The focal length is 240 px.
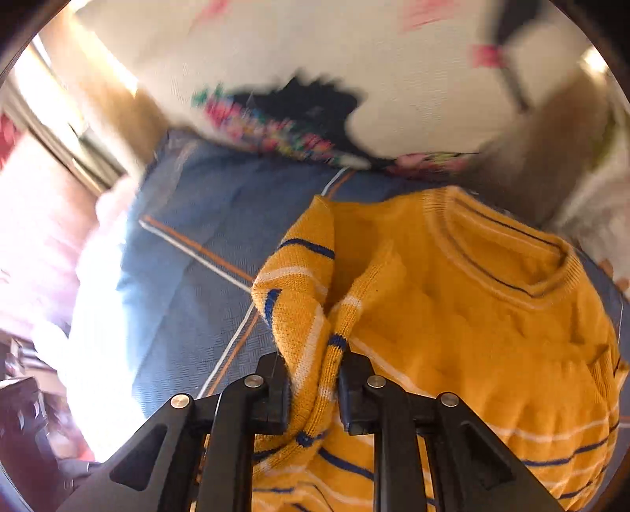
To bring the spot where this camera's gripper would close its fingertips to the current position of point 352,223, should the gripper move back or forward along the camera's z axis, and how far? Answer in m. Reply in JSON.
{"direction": "forward", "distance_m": 0.048}

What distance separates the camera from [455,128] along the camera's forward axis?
0.13 m

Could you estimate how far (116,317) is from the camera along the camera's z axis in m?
0.23

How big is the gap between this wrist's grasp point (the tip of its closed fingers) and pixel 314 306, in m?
0.03

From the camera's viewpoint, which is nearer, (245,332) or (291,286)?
(291,286)

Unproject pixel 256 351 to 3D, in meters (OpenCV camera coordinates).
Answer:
(-0.041, 0.064, 0.175)

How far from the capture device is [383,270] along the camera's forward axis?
0.13 metres

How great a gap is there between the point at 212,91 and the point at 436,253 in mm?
215

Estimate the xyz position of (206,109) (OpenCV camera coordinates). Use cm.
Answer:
(-9.4, -14.5, 17.2)

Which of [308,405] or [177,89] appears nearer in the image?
[308,405]

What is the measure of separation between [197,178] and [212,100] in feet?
0.45

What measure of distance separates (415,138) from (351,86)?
6.8cm

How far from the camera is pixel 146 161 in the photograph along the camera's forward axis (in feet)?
1.07

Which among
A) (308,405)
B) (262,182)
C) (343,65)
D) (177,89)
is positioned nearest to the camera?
(308,405)

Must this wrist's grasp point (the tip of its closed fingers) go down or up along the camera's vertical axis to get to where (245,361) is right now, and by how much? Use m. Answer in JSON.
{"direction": "down", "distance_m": 0.036}

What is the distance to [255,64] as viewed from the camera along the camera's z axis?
0.364 ft

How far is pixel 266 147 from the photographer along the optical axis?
0.738 feet

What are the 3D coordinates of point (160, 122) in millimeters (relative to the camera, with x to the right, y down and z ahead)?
(-273, -266, 321)

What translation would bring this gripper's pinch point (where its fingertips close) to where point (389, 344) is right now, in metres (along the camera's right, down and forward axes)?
(0.045, 0.008, 0.001)

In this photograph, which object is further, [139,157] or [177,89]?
[139,157]

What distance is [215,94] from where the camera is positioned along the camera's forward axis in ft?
0.48

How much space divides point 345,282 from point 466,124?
146mm

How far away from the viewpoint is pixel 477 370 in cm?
11.7

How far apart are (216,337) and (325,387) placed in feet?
0.45

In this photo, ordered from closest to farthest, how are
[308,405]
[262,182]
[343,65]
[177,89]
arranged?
[308,405] → [343,65] → [177,89] → [262,182]

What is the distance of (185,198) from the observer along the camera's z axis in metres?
0.26
